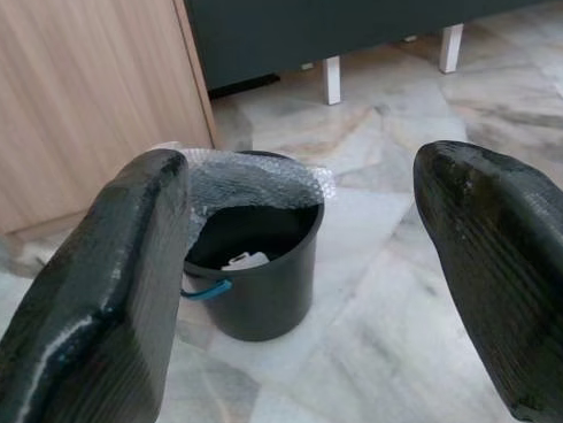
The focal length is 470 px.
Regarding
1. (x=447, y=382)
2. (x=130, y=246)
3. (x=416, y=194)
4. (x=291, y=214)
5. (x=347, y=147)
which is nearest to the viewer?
(x=130, y=246)

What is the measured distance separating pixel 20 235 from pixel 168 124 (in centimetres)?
47.6

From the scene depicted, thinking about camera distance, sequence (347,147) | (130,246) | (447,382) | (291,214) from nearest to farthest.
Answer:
(130,246), (447,382), (291,214), (347,147)

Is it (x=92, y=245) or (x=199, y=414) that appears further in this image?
(x=199, y=414)

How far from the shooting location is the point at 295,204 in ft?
2.694

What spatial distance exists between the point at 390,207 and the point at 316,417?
20.26 inches

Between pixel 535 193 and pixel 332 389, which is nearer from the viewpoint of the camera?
pixel 535 193

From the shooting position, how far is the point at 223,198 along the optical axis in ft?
2.844

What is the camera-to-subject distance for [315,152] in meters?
1.299

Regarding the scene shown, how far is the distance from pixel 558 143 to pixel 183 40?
3.185 ft

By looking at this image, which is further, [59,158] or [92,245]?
[59,158]

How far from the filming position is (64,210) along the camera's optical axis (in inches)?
43.90

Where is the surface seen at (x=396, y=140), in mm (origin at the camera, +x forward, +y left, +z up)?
(1291, -316, 193)

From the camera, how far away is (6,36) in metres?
0.816

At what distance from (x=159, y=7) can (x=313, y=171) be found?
0.430 m

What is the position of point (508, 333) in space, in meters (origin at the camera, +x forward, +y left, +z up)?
(0.071, -0.034, -0.018)

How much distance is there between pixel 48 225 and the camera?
44.78 inches

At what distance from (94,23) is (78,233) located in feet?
3.003

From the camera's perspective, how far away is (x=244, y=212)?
3.253ft

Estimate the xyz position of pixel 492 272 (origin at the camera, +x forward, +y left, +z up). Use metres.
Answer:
(0.073, -0.032, -0.009)

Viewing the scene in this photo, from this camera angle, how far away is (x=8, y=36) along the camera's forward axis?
817 mm

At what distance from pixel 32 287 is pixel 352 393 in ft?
2.834

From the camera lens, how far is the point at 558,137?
1.231 meters
